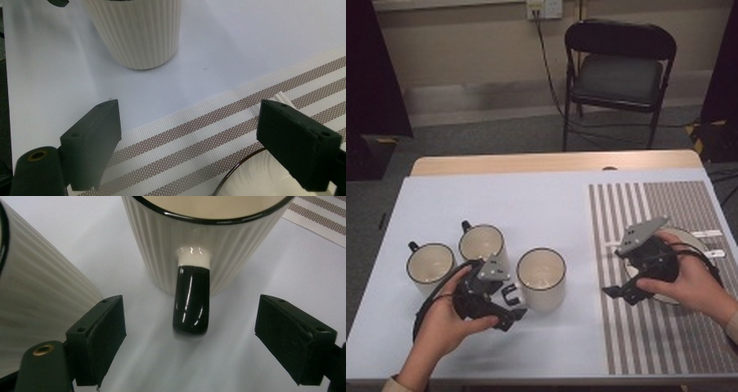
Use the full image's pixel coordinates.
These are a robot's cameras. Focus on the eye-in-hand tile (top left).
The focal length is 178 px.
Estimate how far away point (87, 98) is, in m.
0.193
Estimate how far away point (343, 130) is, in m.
0.180
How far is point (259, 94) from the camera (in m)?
0.194
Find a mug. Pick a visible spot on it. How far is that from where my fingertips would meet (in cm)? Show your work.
Where the fingertips would meet: at (186, 111), depth ~ 11.2 cm
Mug: at (136, 33), depth ~ 14.7 cm
Forward = object depth - fingertip depth = 14.7 - 11.2 = 3.5 cm
Right of the fingertips ~ -3.9 cm
Down from the fingertips ~ -6.3 cm
Total distance = sqrt(forward**2 + right**2 + down**2) = sqrt(3.5**2 + (-3.9)**2 + (-6.3)**2) = 8.2 cm
